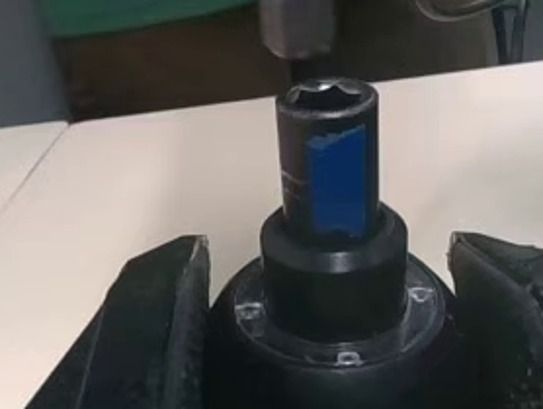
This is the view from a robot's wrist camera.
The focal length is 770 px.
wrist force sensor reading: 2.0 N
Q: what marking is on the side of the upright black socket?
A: it has a blue patch with a rough, worn top edge.
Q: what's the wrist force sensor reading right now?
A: the wrist force sensor reads 2.0 N.
Q: Tell me if the spot @ <331, 363> is nearer to the camera than 5.8 centimeters. Write 1 for yes and 0 for no.
A: 0
Q: Camera-to-spot at pixel <364, 227> range?
A: That's 7.7 centimeters.
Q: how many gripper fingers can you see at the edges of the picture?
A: there are two gripper fingers, one on each side.
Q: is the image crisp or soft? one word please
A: soft
